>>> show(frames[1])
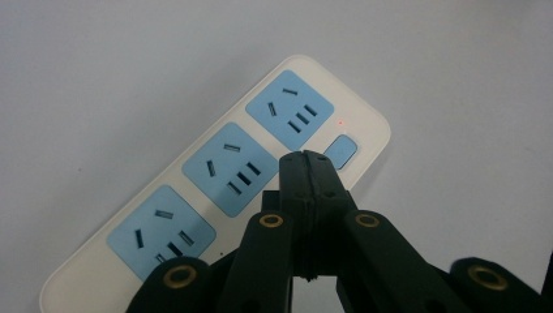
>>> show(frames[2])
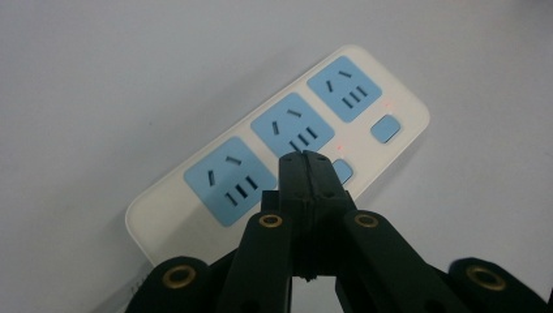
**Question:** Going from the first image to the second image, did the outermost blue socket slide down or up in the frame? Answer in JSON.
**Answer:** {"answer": "down"}

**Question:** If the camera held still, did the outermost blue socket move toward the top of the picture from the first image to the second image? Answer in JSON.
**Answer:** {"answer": "no"}

